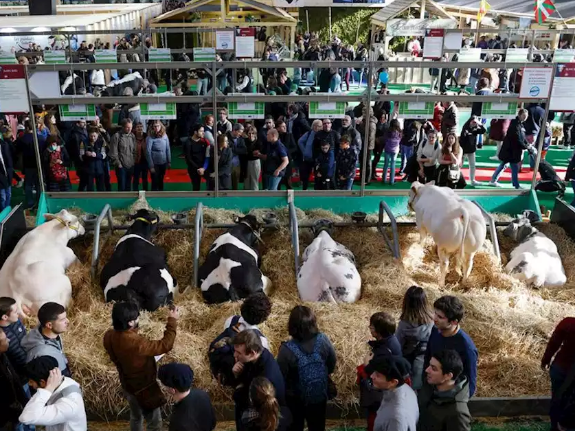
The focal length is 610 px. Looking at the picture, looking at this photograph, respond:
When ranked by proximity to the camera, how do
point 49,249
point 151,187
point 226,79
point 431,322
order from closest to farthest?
point 431,322, point 49,249, point 151,187, point 226,79

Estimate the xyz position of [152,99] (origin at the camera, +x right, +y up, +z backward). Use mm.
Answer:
(-1681, 1443, -7605)

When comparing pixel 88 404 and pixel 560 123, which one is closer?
pixel 88 404

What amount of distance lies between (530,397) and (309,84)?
587 inches

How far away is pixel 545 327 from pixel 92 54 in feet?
41.4

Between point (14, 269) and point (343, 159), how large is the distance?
5538 mm

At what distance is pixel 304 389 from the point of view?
174 inches

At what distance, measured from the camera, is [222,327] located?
19.9ft

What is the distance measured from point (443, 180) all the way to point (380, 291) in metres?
4.33

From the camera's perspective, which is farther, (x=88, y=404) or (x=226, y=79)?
(x=226, y=79)

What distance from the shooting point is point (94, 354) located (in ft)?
18.3

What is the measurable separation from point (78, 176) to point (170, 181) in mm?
2424

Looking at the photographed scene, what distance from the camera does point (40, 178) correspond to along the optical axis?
333 inches

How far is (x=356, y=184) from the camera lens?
1177cm

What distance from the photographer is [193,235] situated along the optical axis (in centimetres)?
805

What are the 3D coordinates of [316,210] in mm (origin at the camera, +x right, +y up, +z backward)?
(399, 70, -8706)

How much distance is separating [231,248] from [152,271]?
101 cm

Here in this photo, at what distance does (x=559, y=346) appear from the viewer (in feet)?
16.7

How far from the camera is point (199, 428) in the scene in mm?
3616

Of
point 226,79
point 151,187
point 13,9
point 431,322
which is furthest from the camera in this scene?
point 13,9

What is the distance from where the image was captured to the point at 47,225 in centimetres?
752

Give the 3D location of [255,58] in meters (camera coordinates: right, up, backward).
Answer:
(-1.16, 5.53, -21.86)
